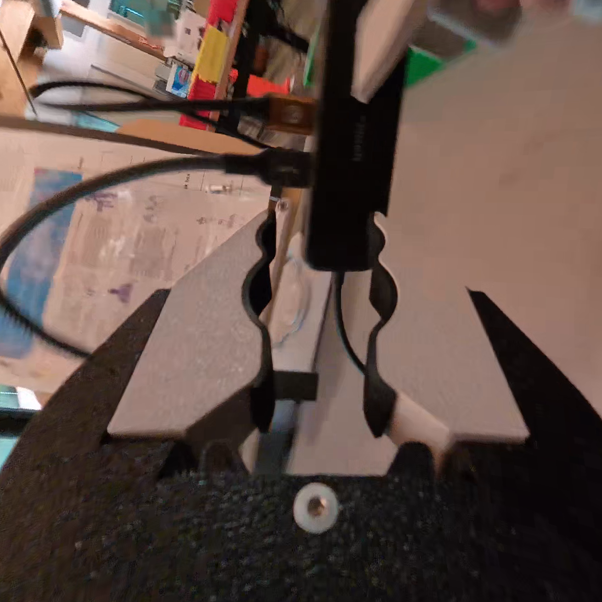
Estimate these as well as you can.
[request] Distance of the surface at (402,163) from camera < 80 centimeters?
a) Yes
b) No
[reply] a
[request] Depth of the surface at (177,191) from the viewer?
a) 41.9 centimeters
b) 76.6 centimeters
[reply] a
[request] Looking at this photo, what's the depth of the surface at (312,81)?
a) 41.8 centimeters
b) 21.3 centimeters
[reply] a
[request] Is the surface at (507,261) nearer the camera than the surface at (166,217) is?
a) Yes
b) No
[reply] a
